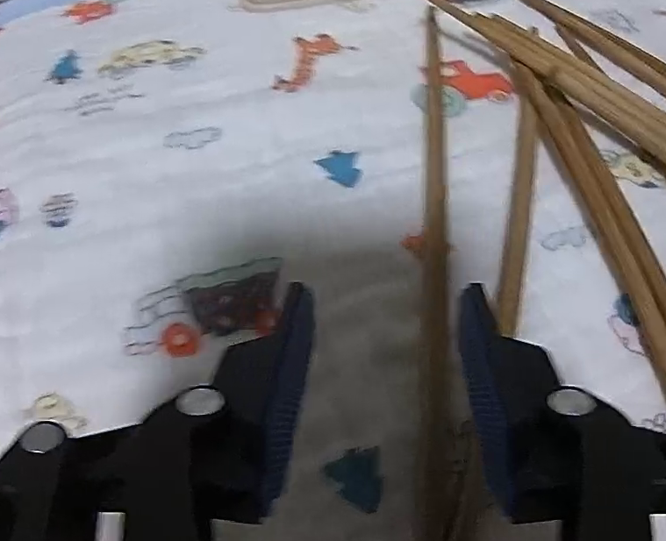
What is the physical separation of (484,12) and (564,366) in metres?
0.189

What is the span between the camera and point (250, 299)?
6.57 inches

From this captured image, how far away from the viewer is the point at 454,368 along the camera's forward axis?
153mm

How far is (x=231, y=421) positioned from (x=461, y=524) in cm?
8.0

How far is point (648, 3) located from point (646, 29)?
0.036 m

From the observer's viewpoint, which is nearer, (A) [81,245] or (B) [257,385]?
(B) [257,385]

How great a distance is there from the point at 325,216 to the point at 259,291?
36 millimetres

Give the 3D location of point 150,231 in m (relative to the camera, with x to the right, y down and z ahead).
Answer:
(-0.063, -0.011, 0.180)

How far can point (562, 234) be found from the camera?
6.91 inches

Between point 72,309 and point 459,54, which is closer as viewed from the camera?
point 72,309

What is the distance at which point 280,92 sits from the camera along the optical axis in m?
0.216

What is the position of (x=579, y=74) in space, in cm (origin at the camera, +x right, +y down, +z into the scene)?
(10.3, -8.0, 19.9)

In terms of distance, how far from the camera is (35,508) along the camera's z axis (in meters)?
0.062

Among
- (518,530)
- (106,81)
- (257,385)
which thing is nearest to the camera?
(257,385)

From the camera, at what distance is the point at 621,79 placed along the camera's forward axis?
0.217 meters

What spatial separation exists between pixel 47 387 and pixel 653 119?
244 millimetres

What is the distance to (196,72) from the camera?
0.736 ft

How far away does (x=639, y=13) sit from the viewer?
251mm

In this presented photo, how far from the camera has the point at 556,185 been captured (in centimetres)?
18.7

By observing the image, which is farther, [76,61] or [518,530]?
[76,61]

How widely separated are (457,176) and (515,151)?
0.092 ft

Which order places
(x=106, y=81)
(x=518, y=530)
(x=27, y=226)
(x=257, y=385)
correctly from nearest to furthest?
(x=257, y=385)
(x=518, y=530)
(x=27, y=226)
(x=106, y=81)

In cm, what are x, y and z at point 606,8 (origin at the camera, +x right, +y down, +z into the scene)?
(15.6, -14.5, 25.3)
